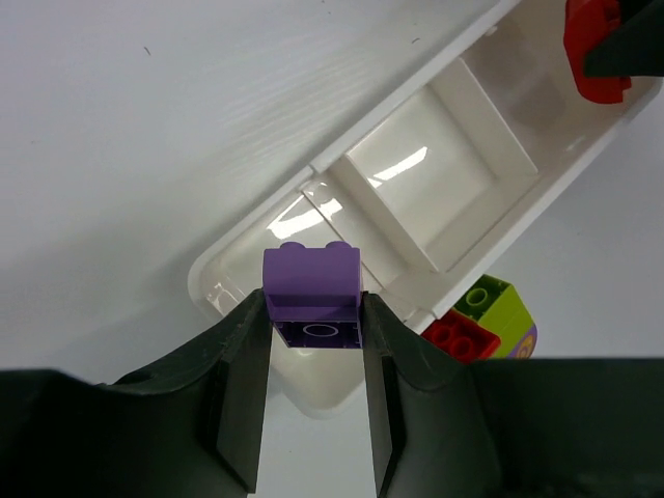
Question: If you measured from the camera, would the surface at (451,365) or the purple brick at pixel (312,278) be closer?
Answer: surface at (451,365)

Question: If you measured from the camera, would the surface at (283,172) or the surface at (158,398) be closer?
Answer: surface at (158,398)

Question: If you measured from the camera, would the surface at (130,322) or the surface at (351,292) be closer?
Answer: surface at (351,292)

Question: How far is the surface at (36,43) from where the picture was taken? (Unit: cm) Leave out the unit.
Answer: 20.6

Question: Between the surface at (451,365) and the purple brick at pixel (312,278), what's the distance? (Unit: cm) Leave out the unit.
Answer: 6.3

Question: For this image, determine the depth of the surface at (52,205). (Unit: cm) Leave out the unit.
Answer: 21.0

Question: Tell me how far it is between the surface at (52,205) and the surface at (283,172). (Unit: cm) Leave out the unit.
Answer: 12.3

